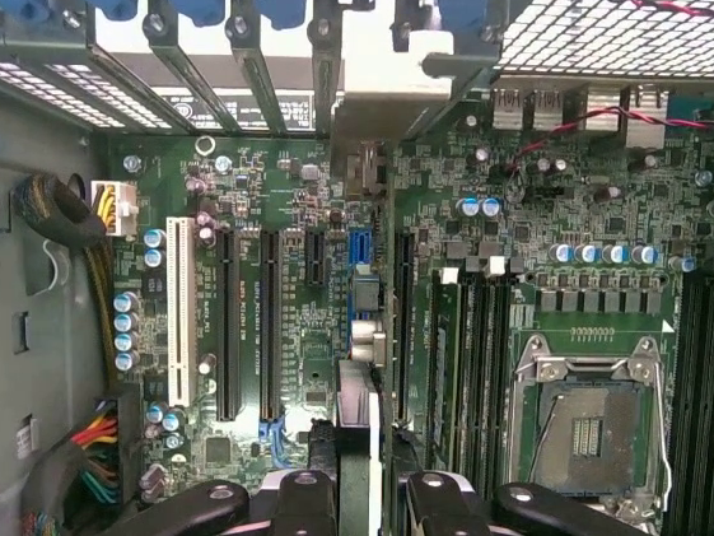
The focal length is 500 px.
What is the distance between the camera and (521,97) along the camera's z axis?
22.2 cm

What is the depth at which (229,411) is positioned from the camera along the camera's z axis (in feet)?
0.774

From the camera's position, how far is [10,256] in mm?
167

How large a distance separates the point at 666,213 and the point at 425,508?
0.217m

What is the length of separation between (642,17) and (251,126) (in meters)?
0.144

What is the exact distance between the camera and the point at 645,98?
21.3 cm

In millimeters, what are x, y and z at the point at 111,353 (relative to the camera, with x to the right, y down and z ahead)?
(-115, 40, 229)

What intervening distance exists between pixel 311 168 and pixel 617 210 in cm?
14.8

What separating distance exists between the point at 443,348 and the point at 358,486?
109 mm

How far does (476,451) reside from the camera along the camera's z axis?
245mm

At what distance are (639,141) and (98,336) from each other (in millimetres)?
253

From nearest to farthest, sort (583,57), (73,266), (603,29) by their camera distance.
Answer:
(603,29) → (583,57) → (73,266)

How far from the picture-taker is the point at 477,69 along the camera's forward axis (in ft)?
0.446

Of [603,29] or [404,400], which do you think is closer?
[603,29]

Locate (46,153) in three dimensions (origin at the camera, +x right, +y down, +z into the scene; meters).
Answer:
(-0.119, -0.044, 0.187)

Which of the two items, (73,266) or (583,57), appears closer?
(583,57)

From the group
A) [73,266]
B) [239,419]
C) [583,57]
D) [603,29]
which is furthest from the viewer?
[239,419]

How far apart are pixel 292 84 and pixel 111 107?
0.239 ft

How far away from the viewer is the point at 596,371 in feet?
0.814

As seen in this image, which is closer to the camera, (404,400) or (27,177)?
(27,177)

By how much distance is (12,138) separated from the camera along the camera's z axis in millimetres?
166

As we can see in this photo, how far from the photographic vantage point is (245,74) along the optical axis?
14.6cm

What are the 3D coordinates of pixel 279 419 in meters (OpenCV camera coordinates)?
(-0.037, 0.072, 0.236)
